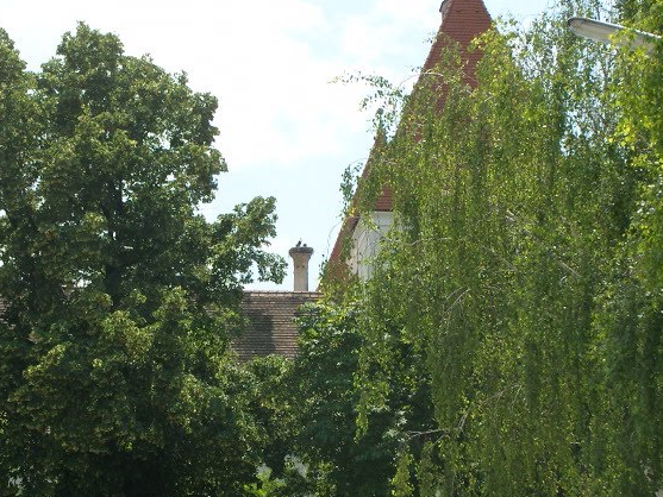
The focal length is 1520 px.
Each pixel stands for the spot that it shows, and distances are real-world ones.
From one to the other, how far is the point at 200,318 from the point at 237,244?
2.51 metres

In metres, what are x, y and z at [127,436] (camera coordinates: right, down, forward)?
(-3.79, 3.51, 28.17)

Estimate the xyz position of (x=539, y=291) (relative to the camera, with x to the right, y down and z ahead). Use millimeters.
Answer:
(2356, 493, 17299)

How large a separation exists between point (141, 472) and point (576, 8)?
52.8 feet

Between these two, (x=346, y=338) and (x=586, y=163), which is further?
(x=346, y=338)

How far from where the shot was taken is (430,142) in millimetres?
19560

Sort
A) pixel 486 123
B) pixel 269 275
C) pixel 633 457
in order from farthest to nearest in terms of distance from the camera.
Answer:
pixel 269 275 → pixel 486 123 → pixel 633 457

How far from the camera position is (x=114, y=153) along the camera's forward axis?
31.0 meters

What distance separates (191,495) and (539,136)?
17175 mm

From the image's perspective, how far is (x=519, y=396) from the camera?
18.6 metres

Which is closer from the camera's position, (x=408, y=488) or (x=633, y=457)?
(x=633, y=457)

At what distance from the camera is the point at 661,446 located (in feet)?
49.9

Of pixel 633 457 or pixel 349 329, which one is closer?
pixel 633 457

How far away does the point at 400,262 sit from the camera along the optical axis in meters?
19.9

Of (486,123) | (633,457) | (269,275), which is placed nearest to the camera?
(633,457)

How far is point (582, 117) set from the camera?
59.1 ft

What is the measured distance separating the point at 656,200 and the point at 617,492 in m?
4.39

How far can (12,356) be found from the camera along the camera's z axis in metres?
29.5

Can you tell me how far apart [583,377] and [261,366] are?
1676 cm

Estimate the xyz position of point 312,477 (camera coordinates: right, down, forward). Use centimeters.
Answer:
(-43, 514, 3402)

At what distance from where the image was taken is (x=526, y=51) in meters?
19.3

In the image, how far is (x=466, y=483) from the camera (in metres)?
21.3

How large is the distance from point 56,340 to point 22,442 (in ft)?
7.65
